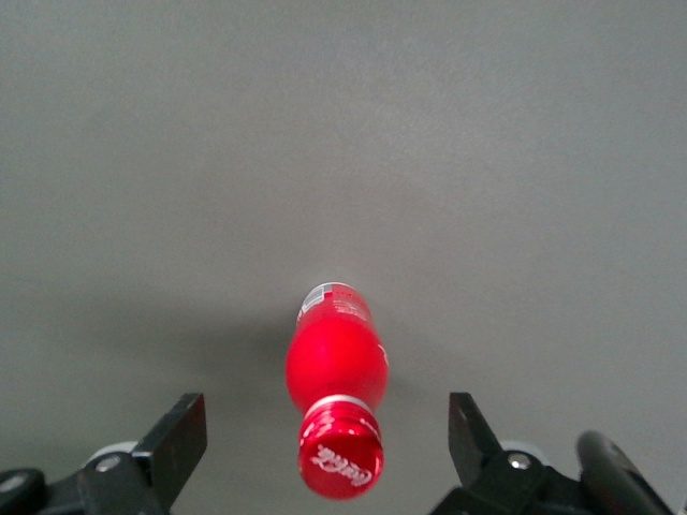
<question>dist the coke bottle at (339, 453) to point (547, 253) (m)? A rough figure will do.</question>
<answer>about 0.23 m</answer>
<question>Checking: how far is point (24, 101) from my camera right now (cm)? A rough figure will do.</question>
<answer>about 26 cm</answer>
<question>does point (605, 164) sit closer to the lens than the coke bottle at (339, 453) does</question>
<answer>no</answer>
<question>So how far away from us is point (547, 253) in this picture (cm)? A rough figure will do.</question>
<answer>about 29 cm</answer>
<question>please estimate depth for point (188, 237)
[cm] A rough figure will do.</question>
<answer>about 28 cm</answer>
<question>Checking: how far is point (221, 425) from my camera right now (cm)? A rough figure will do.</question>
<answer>about 31 cm</answer>
